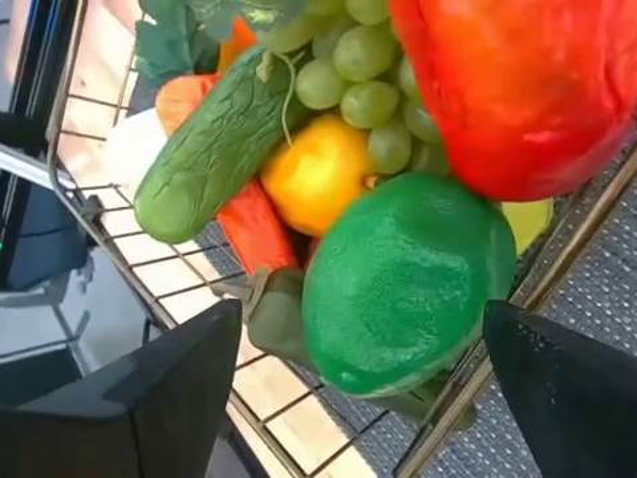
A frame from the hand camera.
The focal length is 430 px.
> If the red pepper seen at (x=530, y=80) were mistakenly moved to exactly where the cucumber seen at (x=218, y=152) is, would it shift to the left or right?
Left
> In the camera view, does sliding the green pepper seen at (x=404, y=287) toward the red pepper seen at (x=530, y=80) mean moving it right or left?
Right
> If the image centre were the origin and the x-axis pointed right, would the cucumber seen at (x=218, y=152)'s x value be negative or positive?
Negative
